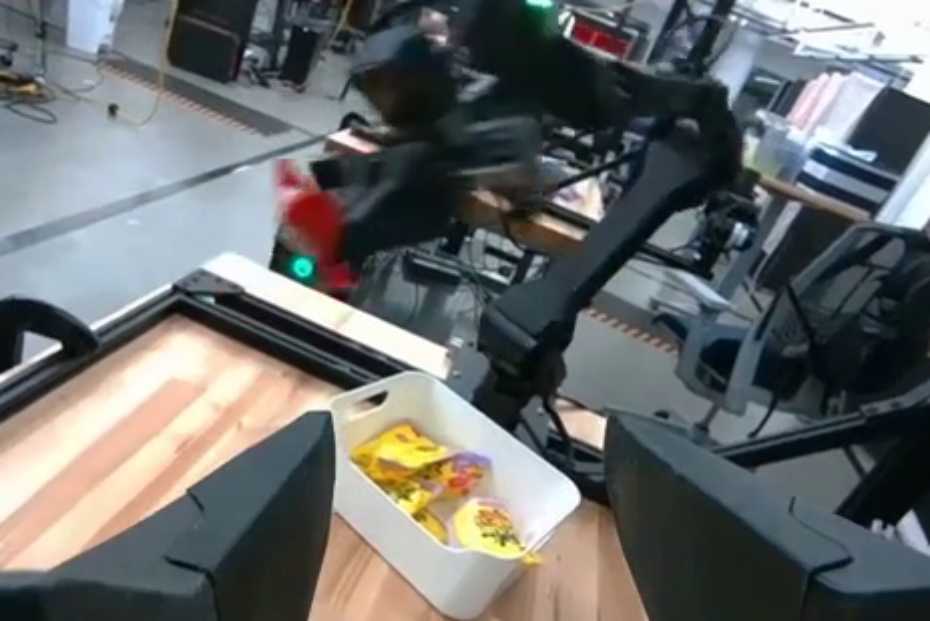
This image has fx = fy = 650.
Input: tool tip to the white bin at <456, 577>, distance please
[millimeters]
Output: The straight-line distance between the gripper tips and the white bin at <456, 577> is 389 mm.
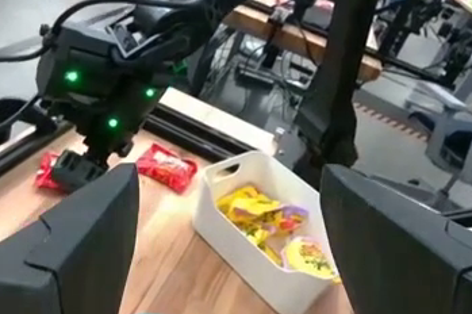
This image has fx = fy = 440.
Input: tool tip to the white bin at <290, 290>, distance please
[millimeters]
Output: The straight-line distance between the gripper tips and the white bin at <290, 290> is 415 mm.
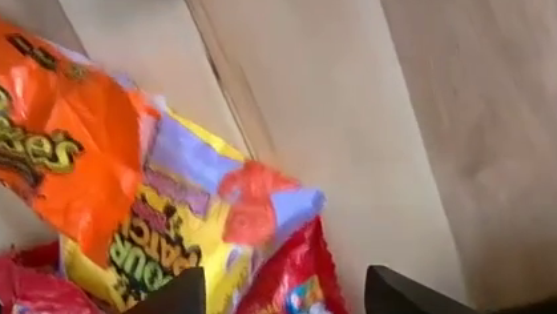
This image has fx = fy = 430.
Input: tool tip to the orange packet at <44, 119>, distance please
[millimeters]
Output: The straight-line distance between the gripper tips and the orange packet at <44, 119> is 84 mm.
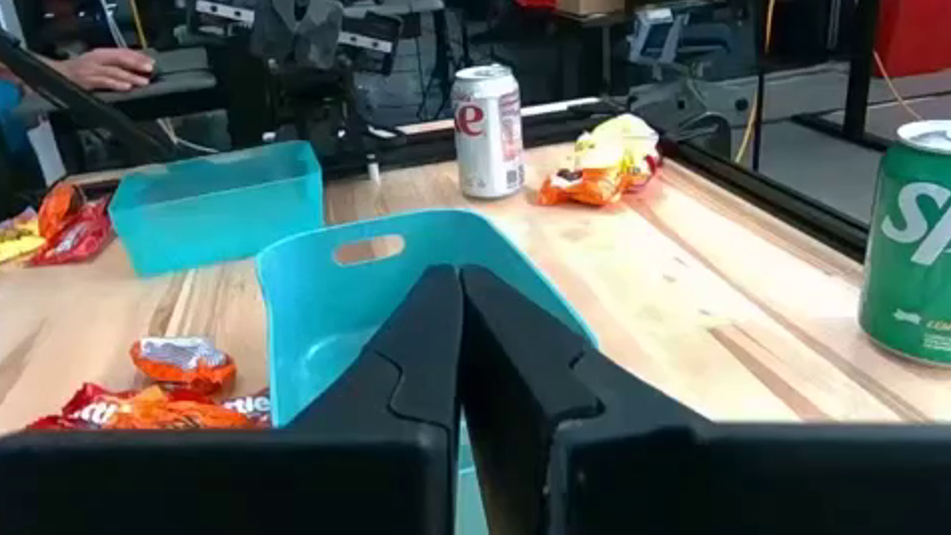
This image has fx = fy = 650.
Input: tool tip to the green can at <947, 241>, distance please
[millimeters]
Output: The straight-line distance between the gripper tips and the green can at <947, 241> is 333 mm.
